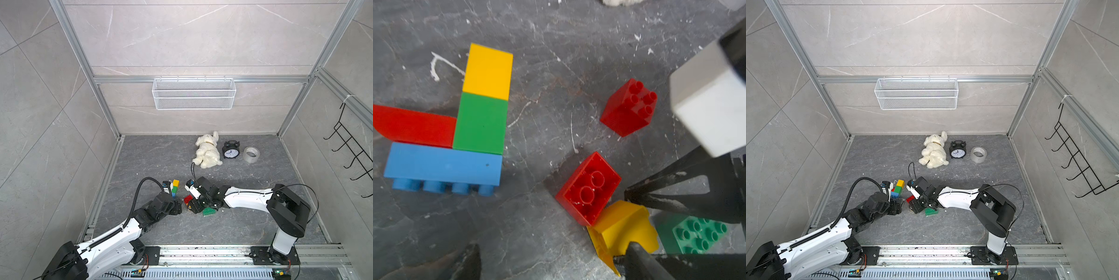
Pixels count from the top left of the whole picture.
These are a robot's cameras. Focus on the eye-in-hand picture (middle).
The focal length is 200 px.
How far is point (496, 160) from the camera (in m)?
0.134
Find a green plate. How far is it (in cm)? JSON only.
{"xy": [696, 233], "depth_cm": 18.6}
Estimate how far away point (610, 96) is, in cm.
22.3
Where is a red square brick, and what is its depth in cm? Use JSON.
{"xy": [629, 109], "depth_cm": 17.7}
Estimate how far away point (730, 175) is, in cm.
13.5
